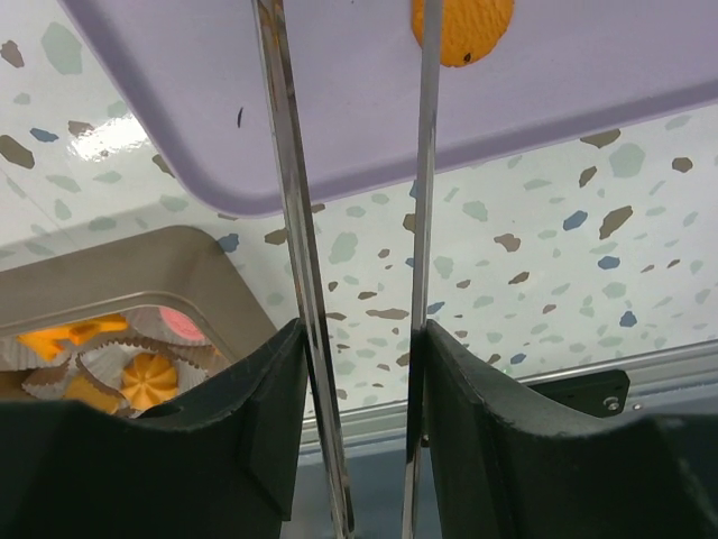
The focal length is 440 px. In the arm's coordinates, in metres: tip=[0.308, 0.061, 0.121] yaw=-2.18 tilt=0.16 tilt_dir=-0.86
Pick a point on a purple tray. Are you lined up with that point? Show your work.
Purple tray: pixel (577, 67)
Where the gripper would land: (357, 171)
Offset right in the image ~ 0.102 m
Offset up in the image ~ 0.051 m
Image right, in the arm's axes = (cos(yaw), sin(yaw)) = (cos(-2.18), sin(-2.18)) = (-0.572, -0.820)
Image up, in the arm's axes = (-sin(yaw), cos(yaw)) = (0.820, -0.572)
Move = offset right * image right + offset up * image up = 0.102 * (-0.572, -0.820) + 0.051 * (0.820, -0.572) = (-0.017, -0.113) m
Goal = tip + move = (0.308, 0.061) + (-0.017, -0.113) = (0.291, -0.052) m
Length of the move = sqrt((-0.017)**2 + (-0.113)**2) = 0.114 m
Lined up (within 0.02 m)? 0.114 >= 0.02, so no
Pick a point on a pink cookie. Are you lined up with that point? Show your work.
Pink cookie: pixel (181, 330)
Where the gripper would land: (357, 171)
Offset right in the image ~ -0.117 m
Offset up in the image ~ -0.103 m
Image right, in the arm's axes = (cos(yaw), sin(yaw)) = (cos(-2.18), sin(-2.18)) = (-0.572, -0.820)
Image up, in the arm's axes = (-sin(yaw), cos(yaw)) = (0.820, -0.572)
Move = offset right * image right + offset up * image up = -0.117 * (-0.572, -0.820) + (-0.103) * (0.820, -0.572) = (-0.018, 0.155) m
Goal = tip + move = (0.308, 0.061) + (-0.018, 0.155) = (0.290, 0.216) m
Length of the move = sqrt((-0.018)**2 + 0.155**2) = 0.156 m
Lined up (within 0.02 m)? 0.156 >= 0.02, so no
